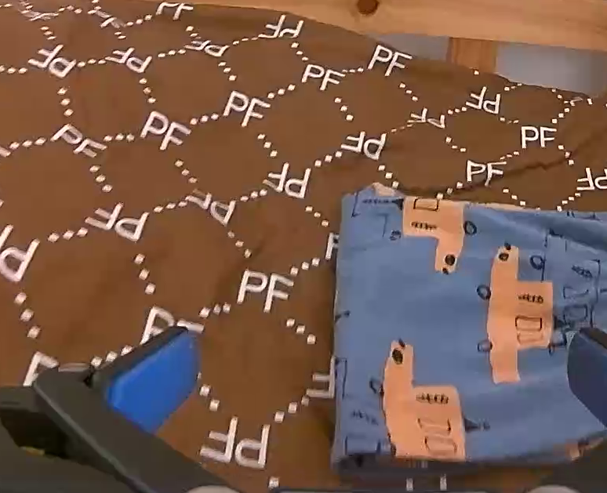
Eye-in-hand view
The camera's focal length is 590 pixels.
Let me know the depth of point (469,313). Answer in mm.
326 millimeters
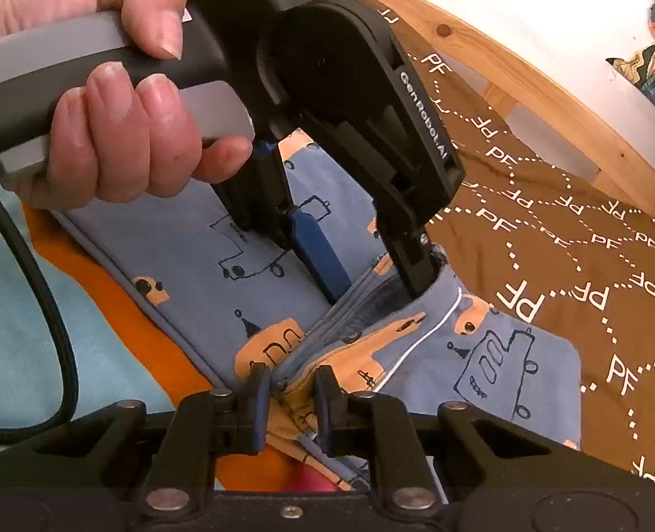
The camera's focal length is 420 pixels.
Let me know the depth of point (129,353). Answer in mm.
130 millimeters
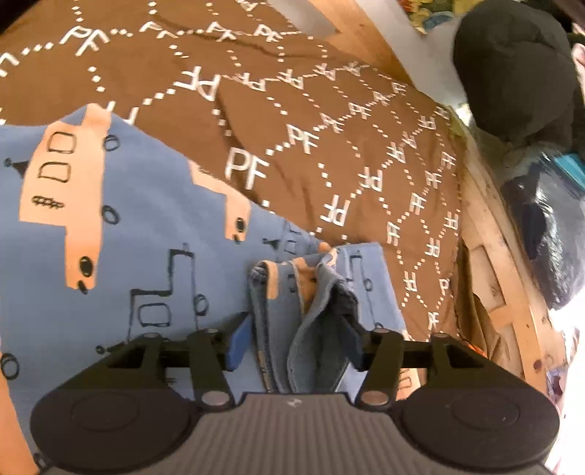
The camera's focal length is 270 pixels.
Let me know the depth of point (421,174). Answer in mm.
350 millimeters
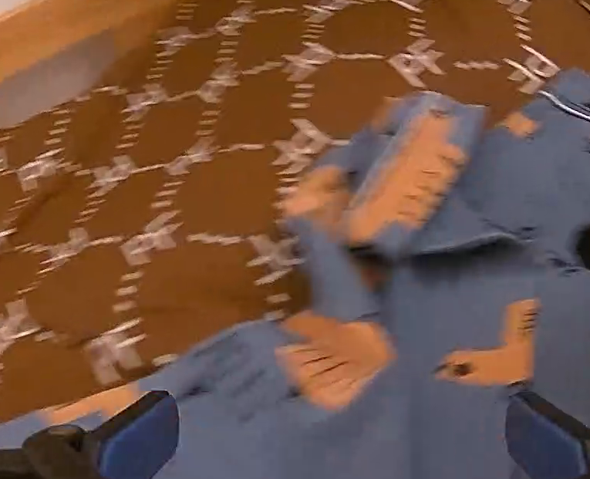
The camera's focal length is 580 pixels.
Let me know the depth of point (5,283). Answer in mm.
331 millimeters
